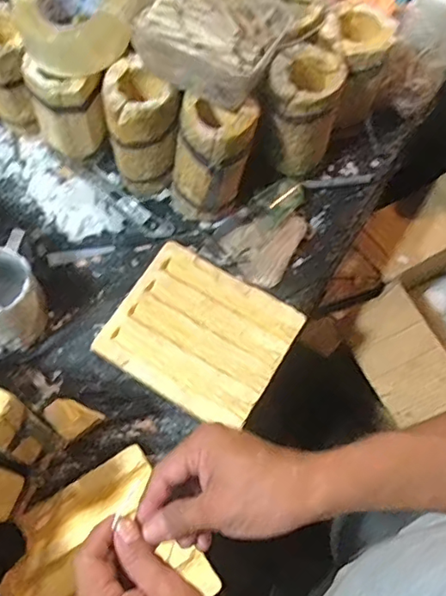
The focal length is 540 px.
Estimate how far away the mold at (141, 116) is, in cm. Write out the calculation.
Endpoints: (133, 53), (156, 194)
True size ~ 18.7 cm
Apparent size = sqrt((156 - 133)**2 + (194 - 53)**2) = 143 px
Distance from the camera = focal length * true size / apparent size = 540 * 18.7 / 143 = 70.6 cm
